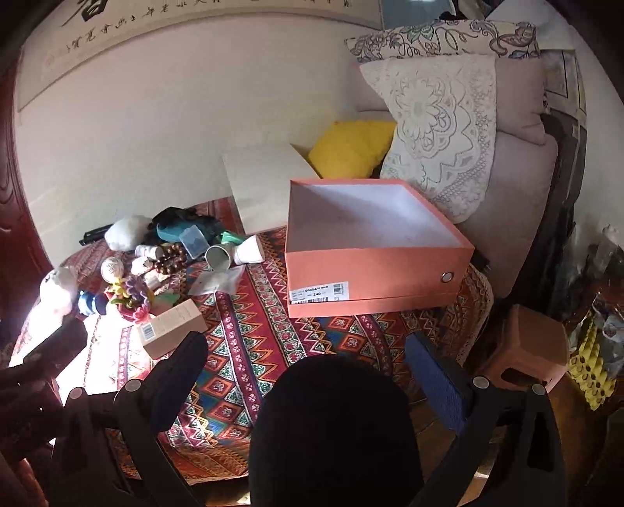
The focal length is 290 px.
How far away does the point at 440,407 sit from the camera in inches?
2.72

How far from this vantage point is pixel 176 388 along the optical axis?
0.070m

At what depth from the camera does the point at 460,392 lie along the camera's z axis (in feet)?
0.205

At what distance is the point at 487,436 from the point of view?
47 mm

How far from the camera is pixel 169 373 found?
0.069 meters

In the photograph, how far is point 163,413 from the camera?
61 mm

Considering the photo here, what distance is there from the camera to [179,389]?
71 millimetres
